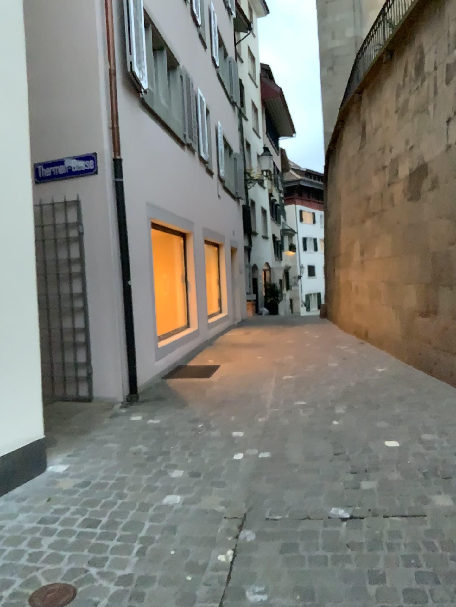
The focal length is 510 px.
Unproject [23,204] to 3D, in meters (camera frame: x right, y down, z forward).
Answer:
(-1.28, -0.58, 3.20)

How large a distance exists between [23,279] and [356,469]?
2.41 metres

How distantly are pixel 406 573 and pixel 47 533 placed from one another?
5.61ft

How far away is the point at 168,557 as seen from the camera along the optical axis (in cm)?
237

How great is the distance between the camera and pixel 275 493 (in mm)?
2971

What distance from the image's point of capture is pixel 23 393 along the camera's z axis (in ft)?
10.5

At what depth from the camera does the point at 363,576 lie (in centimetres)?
214

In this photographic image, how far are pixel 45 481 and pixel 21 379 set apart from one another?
0.65 meters

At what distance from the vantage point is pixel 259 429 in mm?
4156

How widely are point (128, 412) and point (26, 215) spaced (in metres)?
2.26

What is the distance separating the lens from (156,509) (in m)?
2.82

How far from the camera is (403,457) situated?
3322 mm

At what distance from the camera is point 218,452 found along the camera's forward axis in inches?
144

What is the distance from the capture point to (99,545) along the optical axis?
2461 mm

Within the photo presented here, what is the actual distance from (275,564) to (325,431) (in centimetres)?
178

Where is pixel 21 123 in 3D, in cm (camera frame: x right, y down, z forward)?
(-130, -110, 323)

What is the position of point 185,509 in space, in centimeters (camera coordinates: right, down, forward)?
(-23, 118, 282)
